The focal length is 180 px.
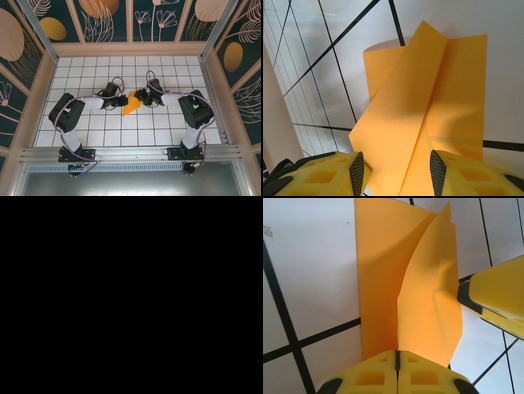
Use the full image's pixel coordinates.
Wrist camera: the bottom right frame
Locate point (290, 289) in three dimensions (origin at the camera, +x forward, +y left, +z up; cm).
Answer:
(8.6, 5.0, 0.3)

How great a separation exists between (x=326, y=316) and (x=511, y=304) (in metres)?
0.090

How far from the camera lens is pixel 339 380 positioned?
64mm

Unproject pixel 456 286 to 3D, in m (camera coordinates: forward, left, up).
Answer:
(0.155, -0.055, 0.008)

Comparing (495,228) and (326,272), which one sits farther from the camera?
(495,228)

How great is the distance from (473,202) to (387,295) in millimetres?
142

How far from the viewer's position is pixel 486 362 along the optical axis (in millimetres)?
182

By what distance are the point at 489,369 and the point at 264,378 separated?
0.644 feet

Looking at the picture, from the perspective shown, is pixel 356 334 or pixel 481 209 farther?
pixel 481 209

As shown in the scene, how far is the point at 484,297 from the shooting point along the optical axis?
0.088 meters

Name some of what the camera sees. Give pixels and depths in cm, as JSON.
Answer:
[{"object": "paper", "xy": [432, 294], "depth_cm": 13.8}]

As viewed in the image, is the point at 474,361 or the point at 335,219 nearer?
the point at 335,219

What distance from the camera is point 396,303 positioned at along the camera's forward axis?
119 millimetres

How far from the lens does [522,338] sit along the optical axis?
5.00 inches

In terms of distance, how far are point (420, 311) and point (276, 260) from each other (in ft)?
0.306

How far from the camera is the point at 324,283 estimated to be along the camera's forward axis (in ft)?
0.312

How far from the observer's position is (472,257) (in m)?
0.174

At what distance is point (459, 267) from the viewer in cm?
16.1
